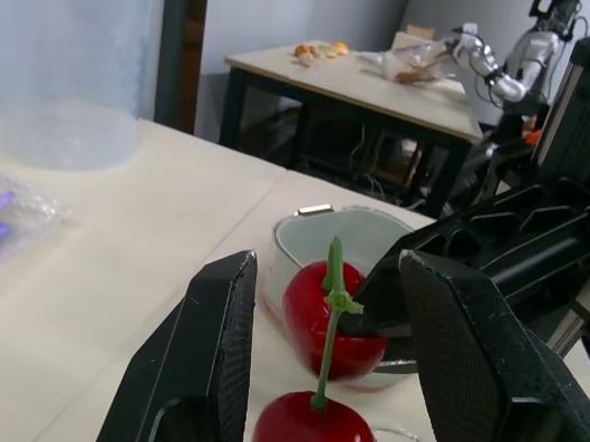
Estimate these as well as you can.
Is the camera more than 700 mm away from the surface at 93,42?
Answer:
no
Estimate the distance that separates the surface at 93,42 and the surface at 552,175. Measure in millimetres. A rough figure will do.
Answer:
~513 mm
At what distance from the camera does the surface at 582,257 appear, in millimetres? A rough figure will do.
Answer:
About 110 mm.
